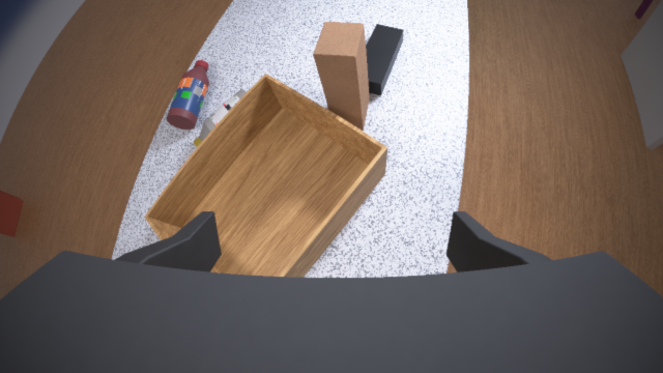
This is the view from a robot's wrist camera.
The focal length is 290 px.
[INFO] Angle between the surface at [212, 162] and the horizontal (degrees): 90
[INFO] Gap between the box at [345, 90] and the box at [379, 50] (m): 0.015
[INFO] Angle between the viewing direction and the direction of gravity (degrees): 20
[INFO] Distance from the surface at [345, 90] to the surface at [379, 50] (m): 0.165
